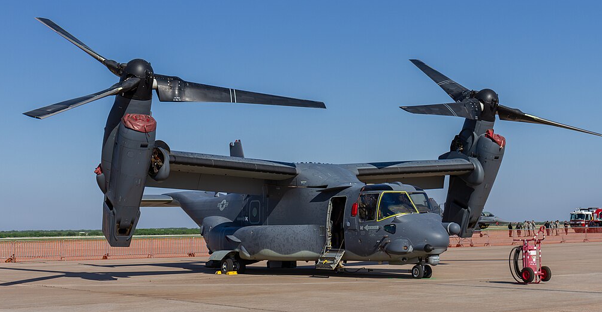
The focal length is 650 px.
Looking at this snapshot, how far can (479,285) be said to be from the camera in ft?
46.4

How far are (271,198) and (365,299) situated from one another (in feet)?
27.7

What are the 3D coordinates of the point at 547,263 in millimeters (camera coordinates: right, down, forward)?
(8428, 3677, 22124)

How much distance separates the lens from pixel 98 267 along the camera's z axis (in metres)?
23.4

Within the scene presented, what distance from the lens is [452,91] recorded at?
21616mm

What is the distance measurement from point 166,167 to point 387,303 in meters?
7.34

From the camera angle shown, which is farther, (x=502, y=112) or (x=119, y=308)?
(x=502, y=112)

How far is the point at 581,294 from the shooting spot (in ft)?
38.8

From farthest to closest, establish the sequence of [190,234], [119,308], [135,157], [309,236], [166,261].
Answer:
1. [190,234]
2. [166,261]
3. [309,236]
4. [135,157]
5. [119,308]

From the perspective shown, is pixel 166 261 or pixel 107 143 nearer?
pixel 107 143

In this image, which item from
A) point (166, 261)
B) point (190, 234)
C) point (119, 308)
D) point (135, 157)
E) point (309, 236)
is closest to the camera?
point (119, 308)

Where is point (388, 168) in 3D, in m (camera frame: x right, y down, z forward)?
(2.81, 0.42, 20.86)

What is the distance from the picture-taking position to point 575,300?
1092 cm

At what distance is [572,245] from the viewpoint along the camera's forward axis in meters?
37.4

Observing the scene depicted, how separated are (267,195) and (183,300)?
8297 millimetres

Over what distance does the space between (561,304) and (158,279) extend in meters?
10.7

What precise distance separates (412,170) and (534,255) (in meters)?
7.09

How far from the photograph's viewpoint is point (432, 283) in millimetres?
14667

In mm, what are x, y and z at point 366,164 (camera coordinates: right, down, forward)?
(2126, 282, 20967)

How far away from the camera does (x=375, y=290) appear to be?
43.4 feet

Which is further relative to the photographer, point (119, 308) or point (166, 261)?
point (166, 261)

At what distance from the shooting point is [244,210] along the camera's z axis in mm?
20755

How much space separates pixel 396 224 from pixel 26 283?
9.45 meters
